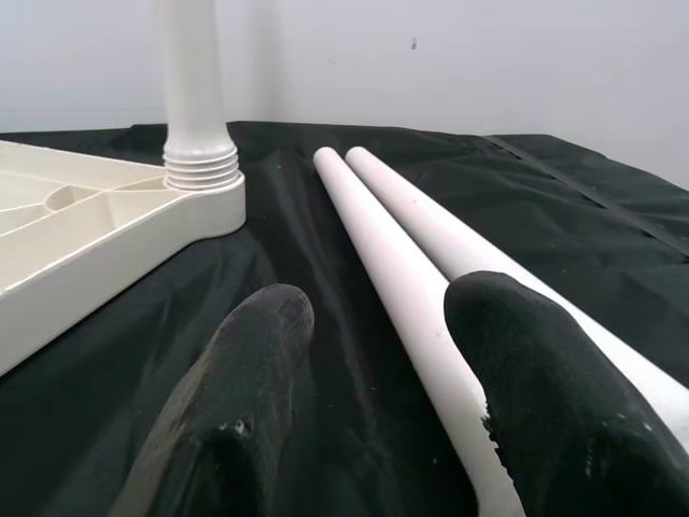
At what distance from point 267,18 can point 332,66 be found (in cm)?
8.0

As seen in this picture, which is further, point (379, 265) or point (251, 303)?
point (379, 265)

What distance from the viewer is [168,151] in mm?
270

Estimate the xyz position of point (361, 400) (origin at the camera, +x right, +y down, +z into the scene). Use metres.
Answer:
(0.007, 0.055, 0.161)

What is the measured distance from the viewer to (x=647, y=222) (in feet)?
1.034

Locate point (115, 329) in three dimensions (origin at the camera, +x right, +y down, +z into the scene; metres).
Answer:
(-0.106, 0.036, 0.200)

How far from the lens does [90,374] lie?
17.5 cm

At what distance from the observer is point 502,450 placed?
7.6cm

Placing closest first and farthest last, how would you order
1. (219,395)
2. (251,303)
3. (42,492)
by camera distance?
1. (219,395)
2. (251,303)
3. (42,492)

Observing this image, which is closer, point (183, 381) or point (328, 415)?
point (183, 381)

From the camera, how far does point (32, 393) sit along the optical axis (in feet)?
0.539

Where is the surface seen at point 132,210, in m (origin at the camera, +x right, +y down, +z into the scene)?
(-0.131, -0.025, 0.269)

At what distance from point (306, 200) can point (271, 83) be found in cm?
20.3

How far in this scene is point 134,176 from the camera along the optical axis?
28.8cm

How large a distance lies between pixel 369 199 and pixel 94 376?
0.177 metres

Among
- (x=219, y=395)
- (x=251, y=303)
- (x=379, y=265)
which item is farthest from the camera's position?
(x=379, y=265)

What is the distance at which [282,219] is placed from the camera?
1.005ft

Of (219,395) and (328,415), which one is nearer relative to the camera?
(219,395)

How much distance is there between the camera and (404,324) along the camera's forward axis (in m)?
0.170

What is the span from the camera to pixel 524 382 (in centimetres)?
6.9

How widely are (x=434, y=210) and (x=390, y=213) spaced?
0.117 feet

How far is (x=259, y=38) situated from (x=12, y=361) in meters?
0.386

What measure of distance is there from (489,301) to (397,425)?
8.6 cm
